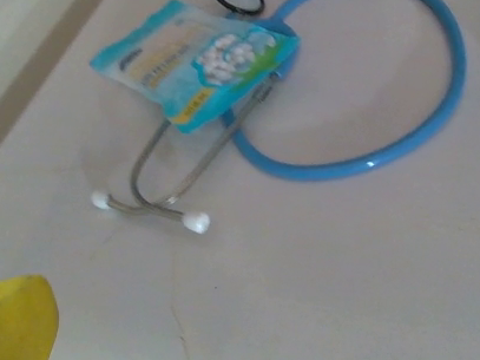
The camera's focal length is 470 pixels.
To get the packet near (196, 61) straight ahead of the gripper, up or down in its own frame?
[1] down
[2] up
1
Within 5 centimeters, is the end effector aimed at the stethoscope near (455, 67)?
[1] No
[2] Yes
1
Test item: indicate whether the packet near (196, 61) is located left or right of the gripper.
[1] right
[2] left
2
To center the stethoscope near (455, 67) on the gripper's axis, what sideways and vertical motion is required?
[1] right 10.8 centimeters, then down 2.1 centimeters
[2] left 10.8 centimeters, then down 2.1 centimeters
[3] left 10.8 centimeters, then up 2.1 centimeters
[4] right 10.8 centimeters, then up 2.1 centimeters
1
